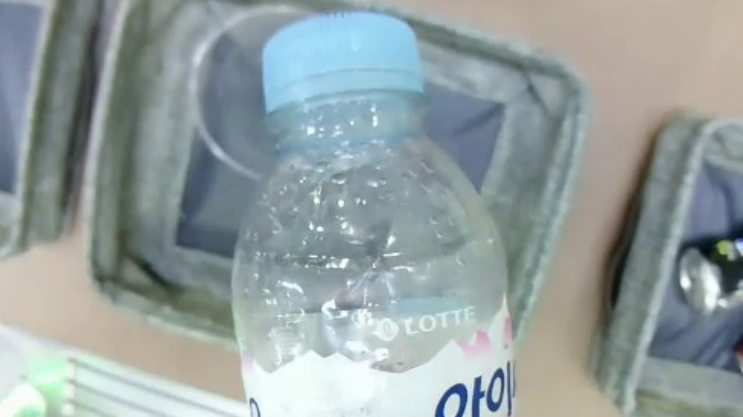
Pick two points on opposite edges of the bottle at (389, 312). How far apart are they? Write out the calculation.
Actual size: about 5.5 cm
Opposite edges: (235, 327), (505, 302)
Size in pixels = sqrt((505 - 235)^2 + (327 - 302)^2) = 271 px
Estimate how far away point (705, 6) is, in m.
0.337
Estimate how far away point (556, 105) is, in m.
0.326
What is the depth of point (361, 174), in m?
0.107
